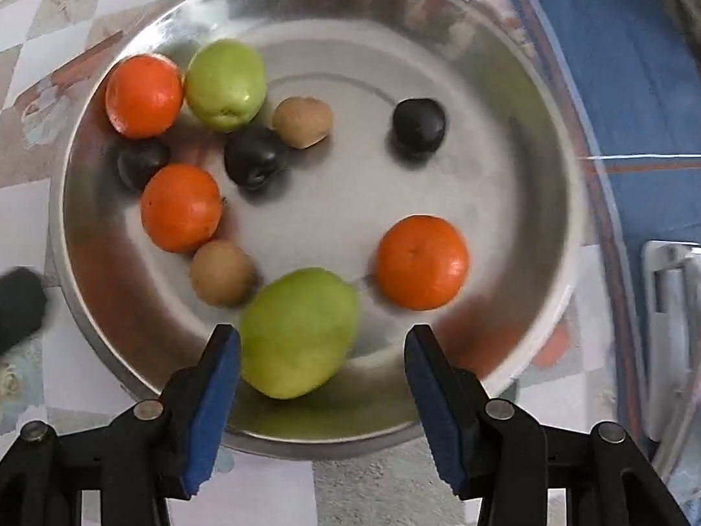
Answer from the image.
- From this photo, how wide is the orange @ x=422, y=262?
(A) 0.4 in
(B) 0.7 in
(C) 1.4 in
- (C) 1.4 in
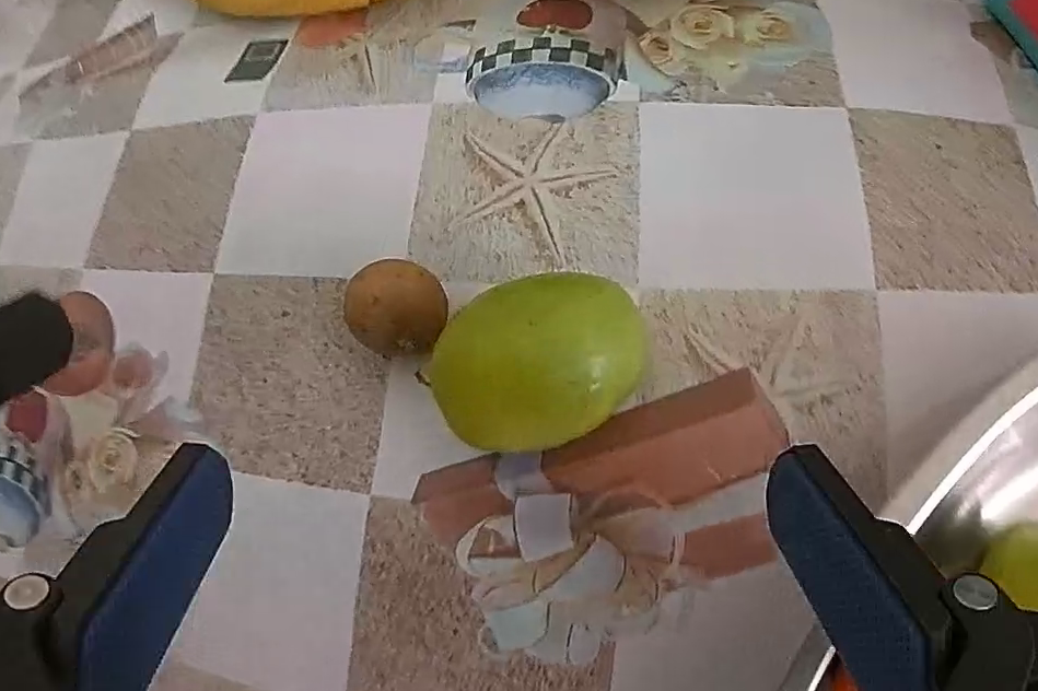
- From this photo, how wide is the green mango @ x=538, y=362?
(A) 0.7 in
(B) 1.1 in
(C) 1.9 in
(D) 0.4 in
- (C) 1.9 in
